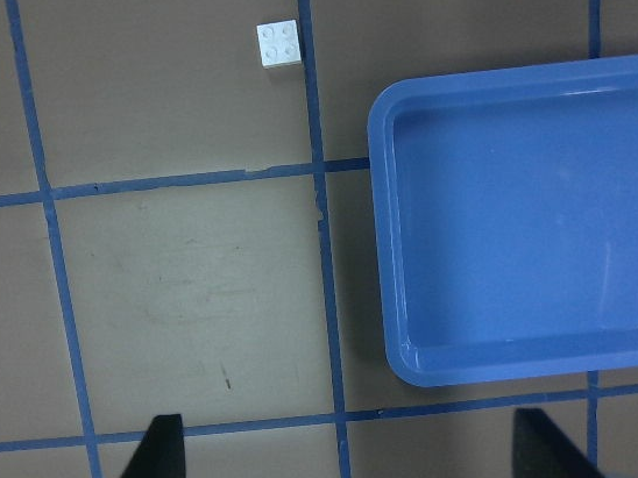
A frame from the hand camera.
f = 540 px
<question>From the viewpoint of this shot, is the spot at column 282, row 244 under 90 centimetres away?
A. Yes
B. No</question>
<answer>A</answer>
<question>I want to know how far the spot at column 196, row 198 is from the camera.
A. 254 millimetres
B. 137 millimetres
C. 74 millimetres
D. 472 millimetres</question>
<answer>D</answer>
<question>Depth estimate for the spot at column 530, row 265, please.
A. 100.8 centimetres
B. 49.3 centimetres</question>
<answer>B</answer>
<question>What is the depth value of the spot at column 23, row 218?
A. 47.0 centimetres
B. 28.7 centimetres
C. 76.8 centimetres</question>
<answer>A</answer>
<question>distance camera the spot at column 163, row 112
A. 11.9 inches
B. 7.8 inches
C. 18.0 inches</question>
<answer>C</answer>
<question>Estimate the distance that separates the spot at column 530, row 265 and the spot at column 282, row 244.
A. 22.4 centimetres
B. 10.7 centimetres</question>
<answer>A</answer>
